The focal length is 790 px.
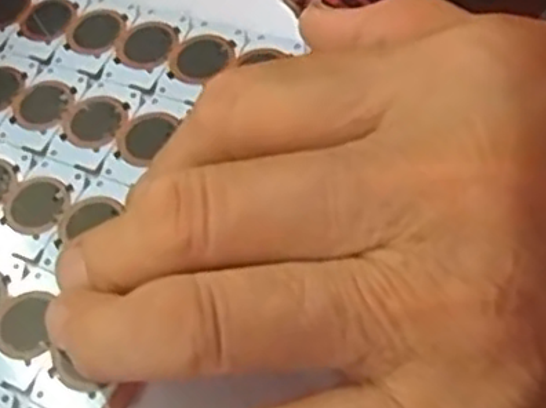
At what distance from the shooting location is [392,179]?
13.5 centimetres

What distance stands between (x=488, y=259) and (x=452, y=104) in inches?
1.03

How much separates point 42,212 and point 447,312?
113 millimetres

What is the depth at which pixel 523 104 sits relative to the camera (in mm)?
135

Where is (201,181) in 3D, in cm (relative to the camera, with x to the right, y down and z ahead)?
(-1.3, -0.4, 14.4)

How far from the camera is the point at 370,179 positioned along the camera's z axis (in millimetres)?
136

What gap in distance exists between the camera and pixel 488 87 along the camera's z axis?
13.6 cm

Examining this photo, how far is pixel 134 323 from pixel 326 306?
0.115ft

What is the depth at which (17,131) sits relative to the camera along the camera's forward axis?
0.715ft

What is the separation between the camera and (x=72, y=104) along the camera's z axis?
0.729 ft

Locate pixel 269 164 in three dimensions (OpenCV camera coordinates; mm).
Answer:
(-1, -7, 145)

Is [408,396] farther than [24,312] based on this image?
No

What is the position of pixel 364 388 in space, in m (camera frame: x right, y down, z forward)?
(0.015, 0.032, 0.140)

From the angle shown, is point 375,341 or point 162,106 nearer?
point 375,341

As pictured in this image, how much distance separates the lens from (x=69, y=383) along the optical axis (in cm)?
17.3

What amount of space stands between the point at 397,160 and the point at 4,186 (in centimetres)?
11.7

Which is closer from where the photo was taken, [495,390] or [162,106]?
[495,390]

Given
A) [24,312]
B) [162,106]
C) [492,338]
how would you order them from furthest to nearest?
1. [162,106]
2. [24,312]
3. [492,338]

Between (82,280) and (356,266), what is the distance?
69mm

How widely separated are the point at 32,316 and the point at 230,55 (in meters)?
0.093

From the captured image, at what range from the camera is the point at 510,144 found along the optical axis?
132 mm

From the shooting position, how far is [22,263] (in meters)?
0.193

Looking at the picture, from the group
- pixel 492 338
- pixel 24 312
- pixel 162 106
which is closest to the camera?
pixel 492 338
